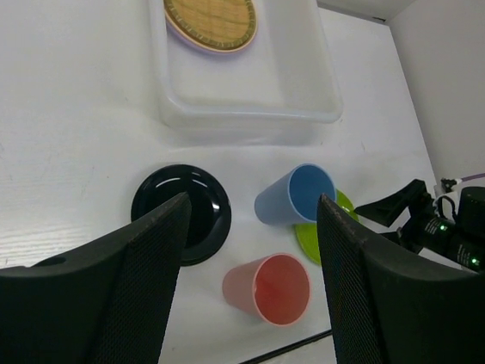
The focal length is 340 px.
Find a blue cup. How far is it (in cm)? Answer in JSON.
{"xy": [288, 202], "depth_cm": 46.1}
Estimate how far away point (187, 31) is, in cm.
56.7
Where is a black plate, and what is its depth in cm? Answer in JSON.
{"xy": [211, 215], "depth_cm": 52.4}
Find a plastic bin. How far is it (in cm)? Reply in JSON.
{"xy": [280, 79], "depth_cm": 68.3}
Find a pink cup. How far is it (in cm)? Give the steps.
Position in the image: (269, 286)
Opposite edges: (234, 268), (308, 301)
Size in pixels = sqrt((308 - 234)^2 + (301 - 268)^2) = 81 px
Physical size ≈ 11.4 cm
Distance = focal length * physical size / size in pixels = 340 * 11.4 / 81 = 47.9 cm
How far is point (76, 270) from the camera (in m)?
0.066
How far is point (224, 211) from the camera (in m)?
0.532
